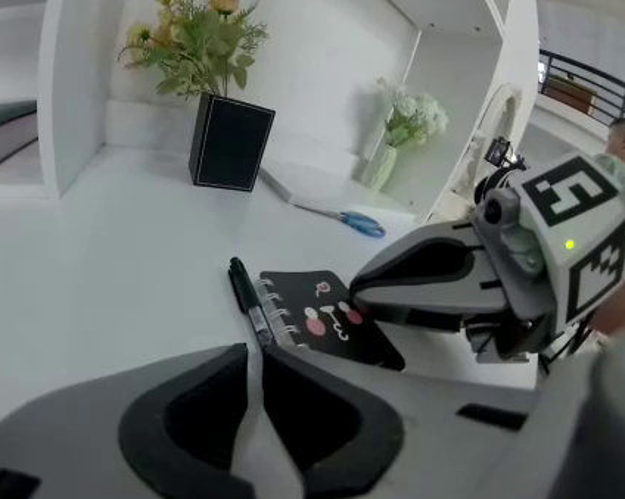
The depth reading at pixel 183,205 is 210 millimeters.
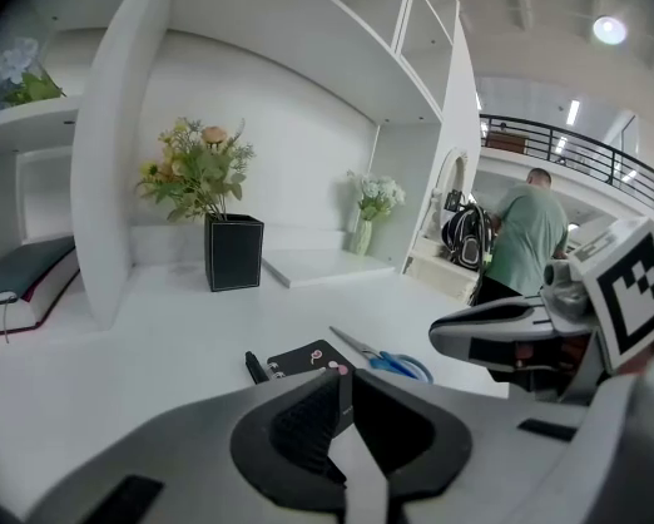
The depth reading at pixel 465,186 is 1449 millimeters.
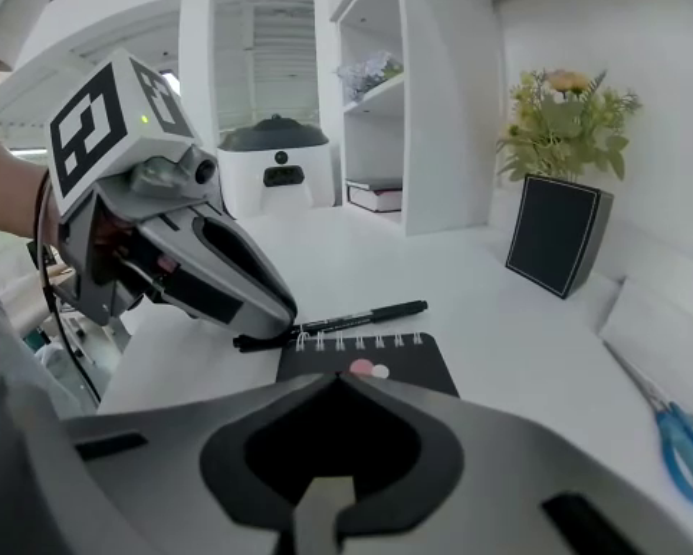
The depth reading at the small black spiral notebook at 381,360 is 135 millimeters.
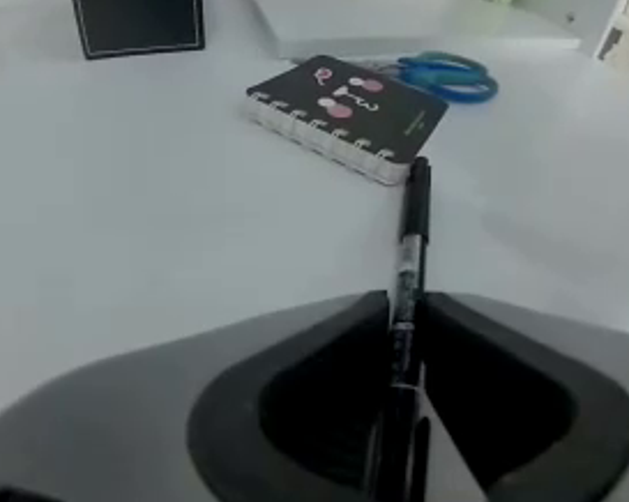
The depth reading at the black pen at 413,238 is 134 millimeters.
